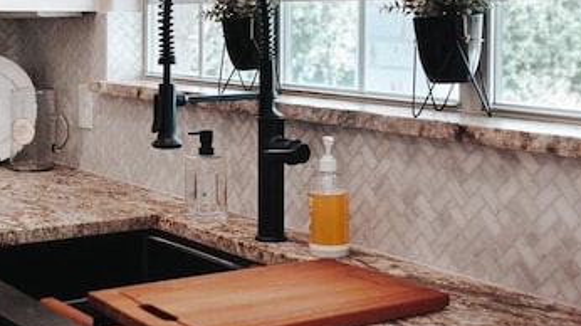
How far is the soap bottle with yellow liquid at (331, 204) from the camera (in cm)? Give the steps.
Opposite edges: (329, 135), (329, 257)
True size ≈ 22.5 cm
Apparent size = 257 - 135 = 122 px
Focal length ≈ 1000 px
Depth = focal length · true size / apparent size = 1000 · 22.5 / 122 = 184.4 cm
